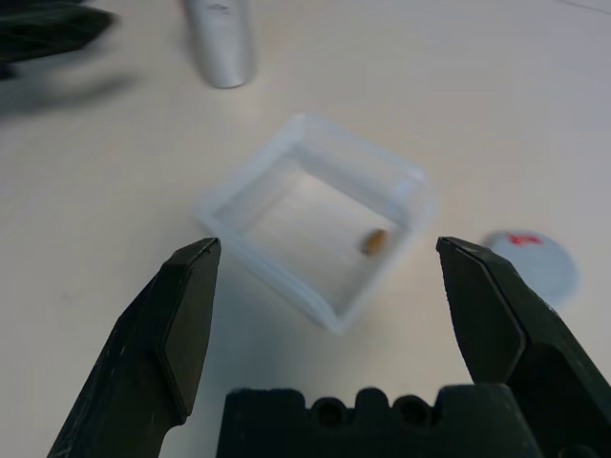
The estimated distance from the round cap located at column 530, row 265 to the medicine located at column 373, row 242 is 9.7 centimeters.
Looking through the camera, point column 209, row 285 is about 11.3 centimeters away.
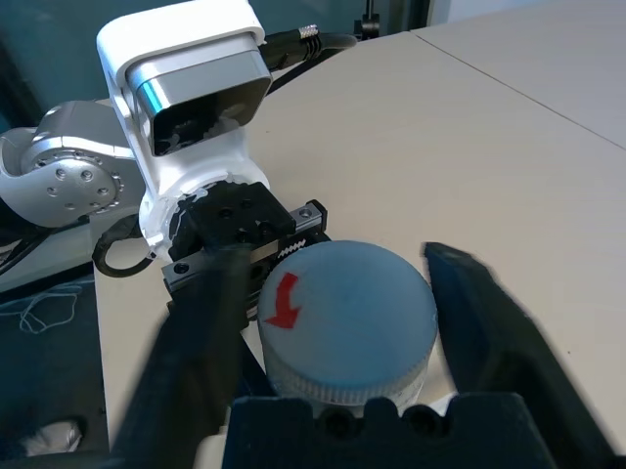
The estimated distance from point column 475, row 49 to the cap located at column 346, row 312 is 78.2 centimeters.
Looking through the camera, the cap located at column 346, row 312 is about 10.8 centimeters away.
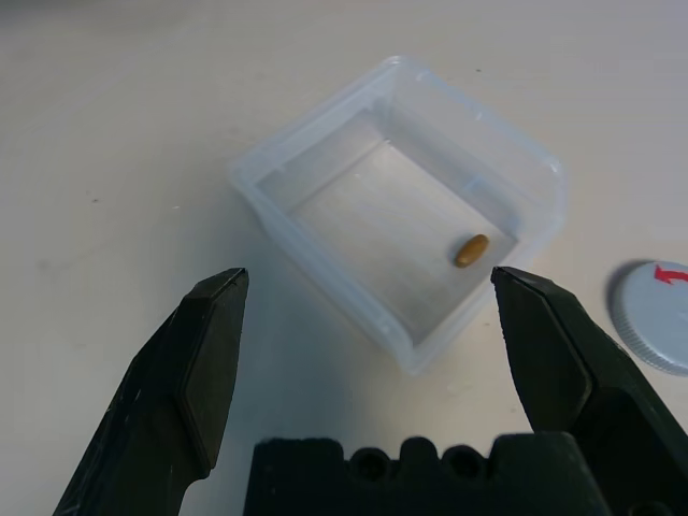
The estimated distance from the pill located at column 472, row 251 to point column 73, row 195 is 21.3 centimeters.
Looking through the camera, point column 304, row 330 is about 19.3 centimeters away.
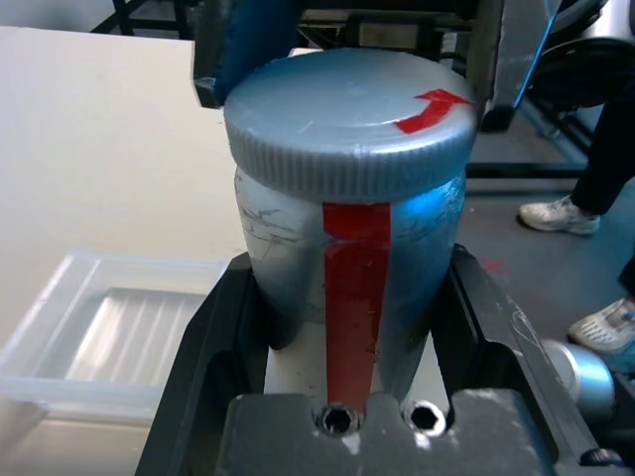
The estimated distance from the bottle located at column 347, row 268 to the box located at column 118, row 337 is 23.4 centimeters.
Looking through the camera, the bottle located at column 347, row 268 is about 7.7 centimeters away.
